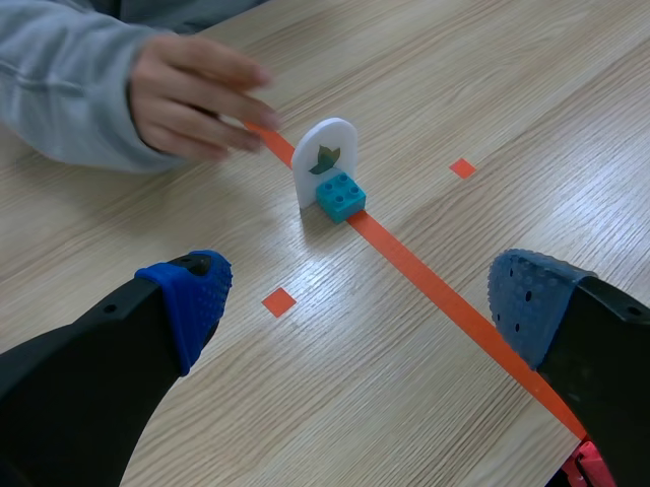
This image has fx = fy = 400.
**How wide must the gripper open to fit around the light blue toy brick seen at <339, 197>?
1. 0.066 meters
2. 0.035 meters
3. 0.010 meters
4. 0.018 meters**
2. 0.035 meters

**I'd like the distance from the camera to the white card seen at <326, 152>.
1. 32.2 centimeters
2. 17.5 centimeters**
1. 32.2 centimeters

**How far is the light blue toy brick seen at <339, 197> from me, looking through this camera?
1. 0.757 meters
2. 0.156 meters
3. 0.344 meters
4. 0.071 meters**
3. 0.344 meters

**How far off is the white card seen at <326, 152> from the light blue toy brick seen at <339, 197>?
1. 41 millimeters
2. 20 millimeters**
1. 41 millimeters

